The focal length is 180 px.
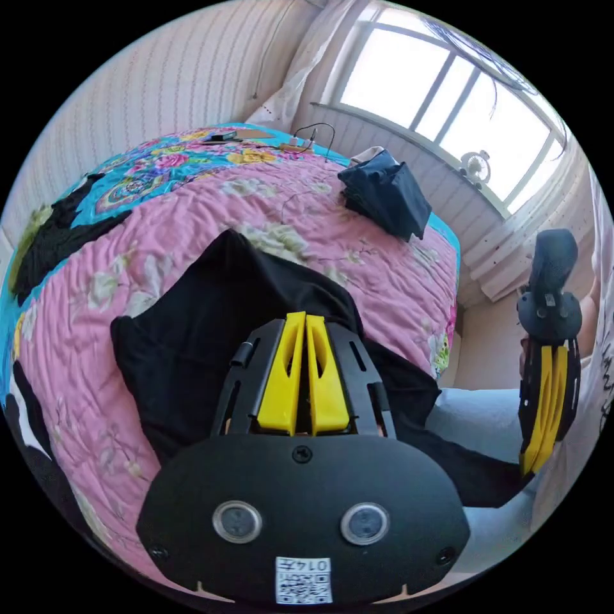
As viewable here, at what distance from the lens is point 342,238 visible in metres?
0.60

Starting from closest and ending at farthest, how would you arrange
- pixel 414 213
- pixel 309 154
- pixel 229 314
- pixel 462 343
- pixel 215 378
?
pixel 215 378, pixel 229 314, pixel 414 213, pixel 309 154, pixel 462 343

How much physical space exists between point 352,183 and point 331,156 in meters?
0.86

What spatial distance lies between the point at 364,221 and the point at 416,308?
43.4 centimetres

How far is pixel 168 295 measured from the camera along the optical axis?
33.8 cm

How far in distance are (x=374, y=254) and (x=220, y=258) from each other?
499mm

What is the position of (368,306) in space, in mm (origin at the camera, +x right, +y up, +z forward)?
(163, 18, 482)

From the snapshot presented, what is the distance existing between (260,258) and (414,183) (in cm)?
86.5

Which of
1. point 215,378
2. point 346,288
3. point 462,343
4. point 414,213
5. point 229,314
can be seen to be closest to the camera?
point 215,378

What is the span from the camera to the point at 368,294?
50.0 cm

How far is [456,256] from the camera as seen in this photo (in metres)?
0.92

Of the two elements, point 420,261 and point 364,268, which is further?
point 420,261

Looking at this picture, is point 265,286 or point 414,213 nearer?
point 265,286

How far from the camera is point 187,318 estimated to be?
32.8 cm

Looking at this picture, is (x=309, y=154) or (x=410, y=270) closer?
(x=410, y=270)

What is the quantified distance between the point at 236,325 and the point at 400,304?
465mm

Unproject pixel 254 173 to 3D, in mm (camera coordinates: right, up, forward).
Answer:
(-269, 678, 691)

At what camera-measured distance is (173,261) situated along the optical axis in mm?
382

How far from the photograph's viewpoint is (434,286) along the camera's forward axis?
2.106 feet

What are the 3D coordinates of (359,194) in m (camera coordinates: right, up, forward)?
(0.214, 0.514, 0.661)

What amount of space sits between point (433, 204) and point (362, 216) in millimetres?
1719

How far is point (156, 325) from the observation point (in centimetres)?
29.5

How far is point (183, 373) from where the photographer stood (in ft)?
0.91
